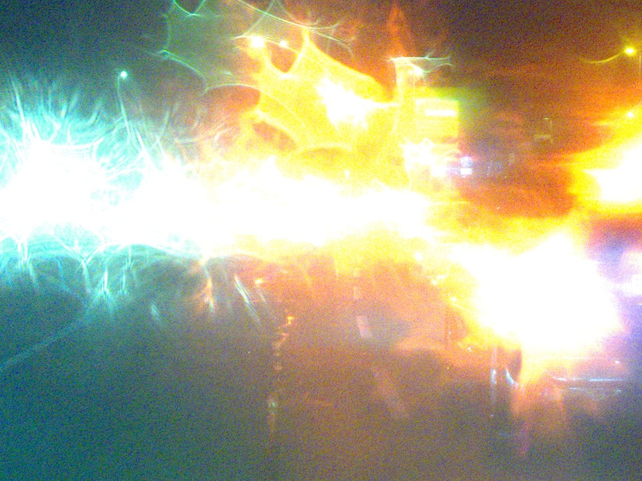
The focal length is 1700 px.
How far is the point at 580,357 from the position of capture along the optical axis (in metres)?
9.23

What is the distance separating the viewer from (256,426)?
35.5ft

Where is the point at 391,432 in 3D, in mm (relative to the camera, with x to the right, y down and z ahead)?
(440, 1184, 10563)

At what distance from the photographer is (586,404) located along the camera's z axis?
9514 millimetres

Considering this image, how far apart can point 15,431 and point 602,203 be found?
3.91m

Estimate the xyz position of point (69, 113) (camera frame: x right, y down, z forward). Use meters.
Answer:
(-7.84, -3.93, 52.76)

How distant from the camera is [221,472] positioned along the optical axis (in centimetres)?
908

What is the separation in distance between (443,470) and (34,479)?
2.20m

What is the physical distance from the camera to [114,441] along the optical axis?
10012 mm

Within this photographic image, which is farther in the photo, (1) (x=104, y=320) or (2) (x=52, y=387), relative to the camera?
(1) (x=104, y=320)

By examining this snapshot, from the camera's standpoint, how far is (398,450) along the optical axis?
991cm

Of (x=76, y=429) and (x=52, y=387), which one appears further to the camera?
(x=52, y=387)

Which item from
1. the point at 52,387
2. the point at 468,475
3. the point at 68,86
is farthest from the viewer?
the point at 68,86

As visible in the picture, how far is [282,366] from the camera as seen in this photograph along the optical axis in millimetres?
14897

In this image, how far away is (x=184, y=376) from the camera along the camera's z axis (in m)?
13.4

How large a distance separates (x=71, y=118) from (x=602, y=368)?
146 ft

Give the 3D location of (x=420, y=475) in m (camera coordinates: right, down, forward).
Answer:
(0.52, 1.22, 8.92)

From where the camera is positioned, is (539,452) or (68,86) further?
(68,86)

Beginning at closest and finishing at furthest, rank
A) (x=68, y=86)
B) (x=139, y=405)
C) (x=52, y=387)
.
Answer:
(x=139, y=405), (x=52, y=387), (x=68, y=86)

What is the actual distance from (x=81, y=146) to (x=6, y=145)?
5.33 m

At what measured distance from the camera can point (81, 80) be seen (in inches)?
2072

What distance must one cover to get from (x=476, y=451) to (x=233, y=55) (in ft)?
181

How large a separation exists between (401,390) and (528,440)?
3.59m
